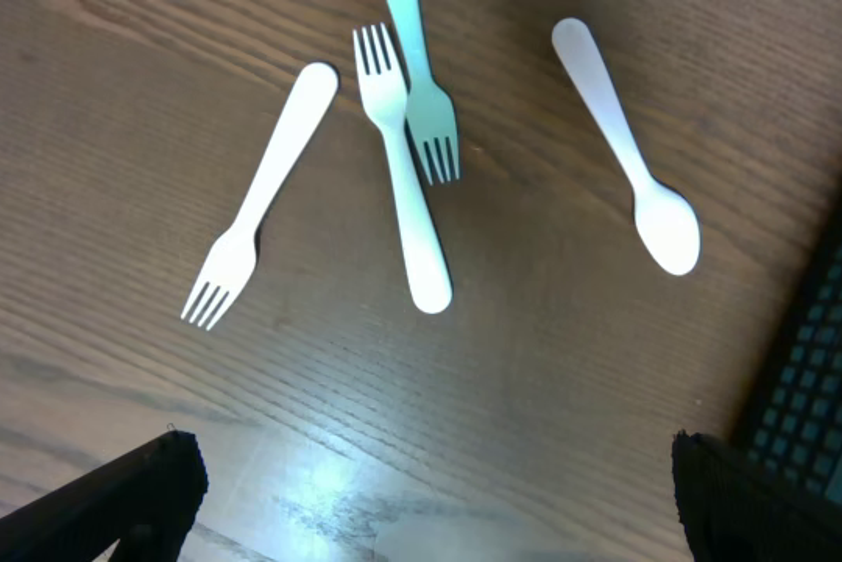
In the camera's view, which way would the white fork at pixel x=226, y=272 need to slide to line up with the white spoon at pixel x=666, y=220: right or left?
=> Right.
Of the white fork at pixel x=226, y=272 or the white spoon at pixel x=666, y=220, which one would someone be wrong to call the one on the right in this photo?
=> The white fork.
